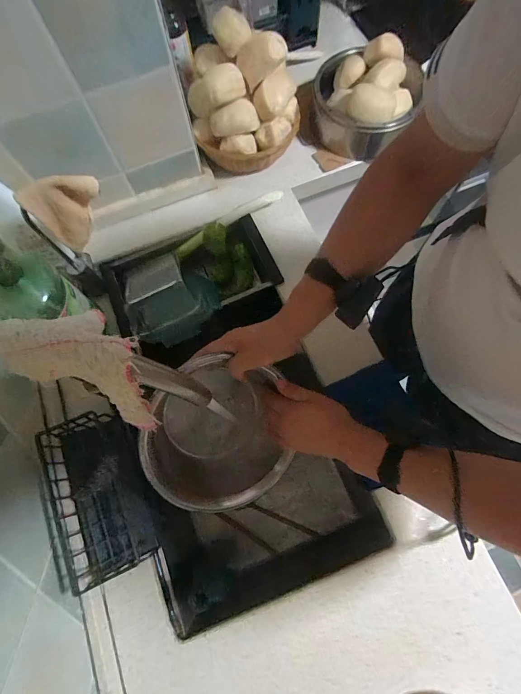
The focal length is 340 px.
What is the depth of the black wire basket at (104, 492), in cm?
53.5
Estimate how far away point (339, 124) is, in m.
0.68
